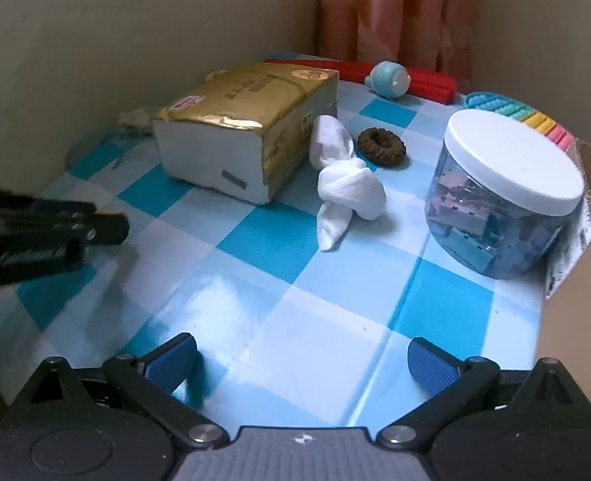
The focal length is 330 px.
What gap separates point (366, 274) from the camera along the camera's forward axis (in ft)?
0.590

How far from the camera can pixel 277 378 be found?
5.46 inches

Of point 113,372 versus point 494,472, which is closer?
point 494,472

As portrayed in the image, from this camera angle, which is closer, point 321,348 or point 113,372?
point 113,372

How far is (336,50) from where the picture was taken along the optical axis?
57.2cm

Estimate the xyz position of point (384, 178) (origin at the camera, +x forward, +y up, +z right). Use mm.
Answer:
(244, 49, 68)

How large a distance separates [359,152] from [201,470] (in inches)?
10.22

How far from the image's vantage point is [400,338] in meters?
0.152

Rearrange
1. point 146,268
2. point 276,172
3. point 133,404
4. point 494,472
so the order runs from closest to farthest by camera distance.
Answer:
point 494,472, point 133,404, point 146,268, point 276,172

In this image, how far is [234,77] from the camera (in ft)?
0.782

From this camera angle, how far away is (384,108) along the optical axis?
0.336m

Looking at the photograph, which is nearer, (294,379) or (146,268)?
(294,379)

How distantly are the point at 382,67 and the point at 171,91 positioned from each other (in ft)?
0.831

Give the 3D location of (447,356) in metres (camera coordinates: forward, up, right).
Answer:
(0.108, -0.043, 0.057)

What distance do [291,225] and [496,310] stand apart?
136 mm

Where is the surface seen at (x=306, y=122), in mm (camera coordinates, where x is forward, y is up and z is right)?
(228, 86, 8)

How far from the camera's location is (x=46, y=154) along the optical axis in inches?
9.60

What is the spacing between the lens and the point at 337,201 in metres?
0.190

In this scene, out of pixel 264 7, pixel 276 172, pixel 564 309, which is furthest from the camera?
pixel 264 7

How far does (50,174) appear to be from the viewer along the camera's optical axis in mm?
257

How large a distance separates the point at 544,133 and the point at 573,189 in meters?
0.274

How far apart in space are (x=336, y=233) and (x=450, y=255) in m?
0.074
